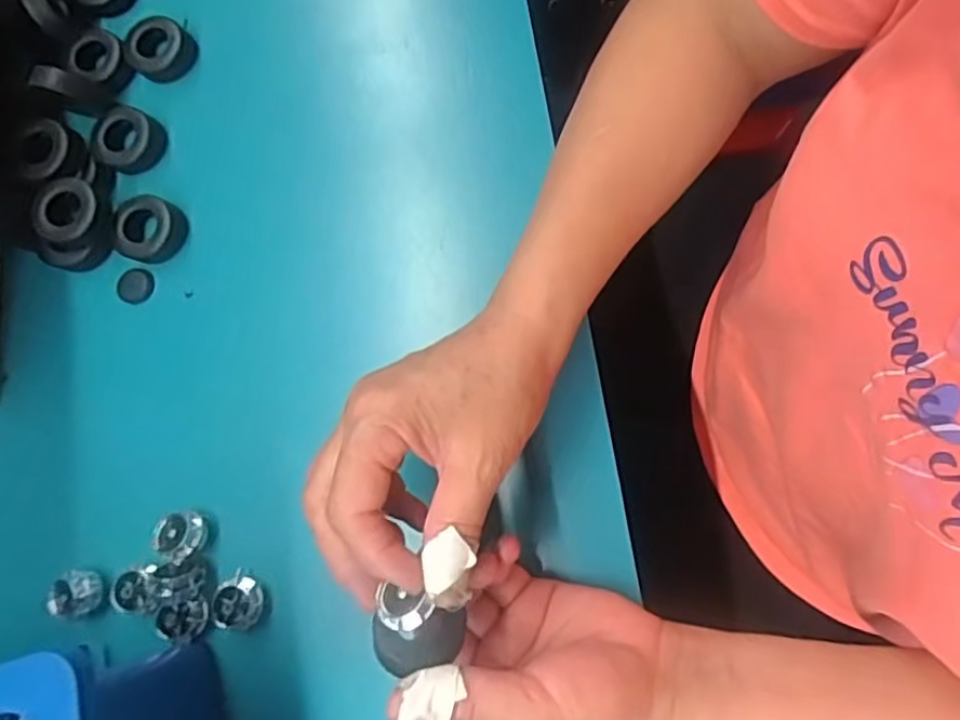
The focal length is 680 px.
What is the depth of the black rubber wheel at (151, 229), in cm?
39.5
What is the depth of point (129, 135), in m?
0.41
